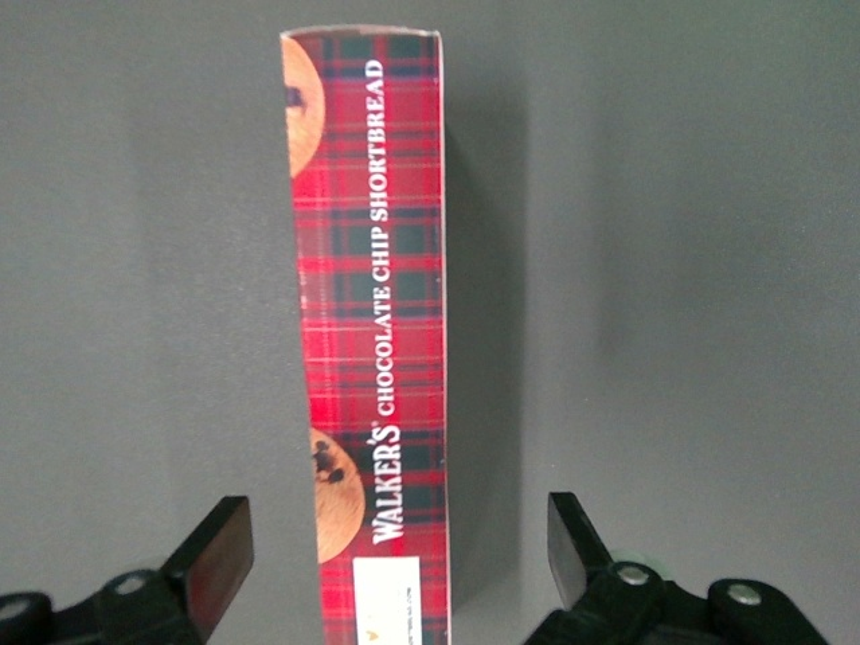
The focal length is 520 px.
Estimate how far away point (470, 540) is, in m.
0.253
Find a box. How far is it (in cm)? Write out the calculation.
Position in the image: (366, 140)
Opposite edges: (302, 337), (445, 334)
Apparent span = √((445 − 302)² + (337 − 334)²) = 143 px
True span ≈ 4.0 cm
Depth = focal length × true span ÷ apparent span = 520 × 4.0 ÷ 143 = 14.5 cm
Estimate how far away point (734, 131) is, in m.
0.216
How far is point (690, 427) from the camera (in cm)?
24.0
